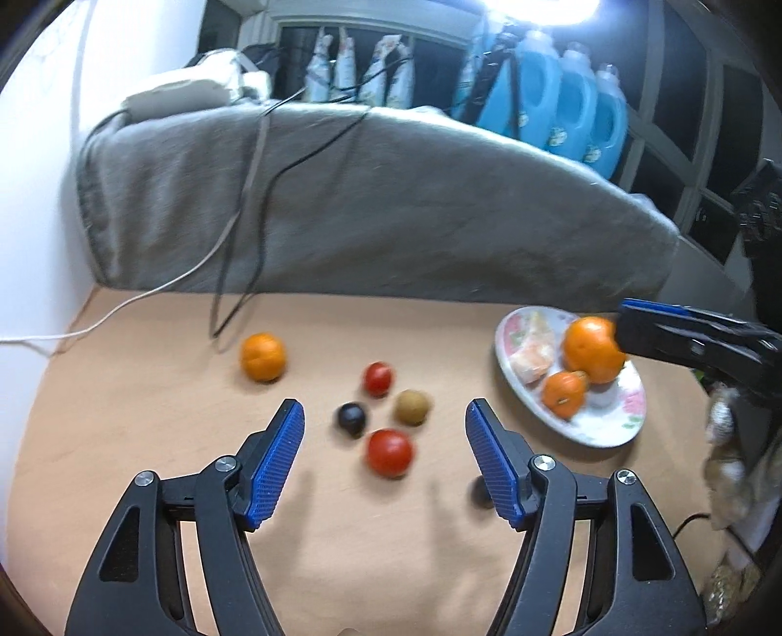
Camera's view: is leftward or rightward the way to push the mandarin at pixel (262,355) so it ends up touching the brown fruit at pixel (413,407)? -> Rightward.
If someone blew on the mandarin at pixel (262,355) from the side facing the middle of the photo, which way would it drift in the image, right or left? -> Left.
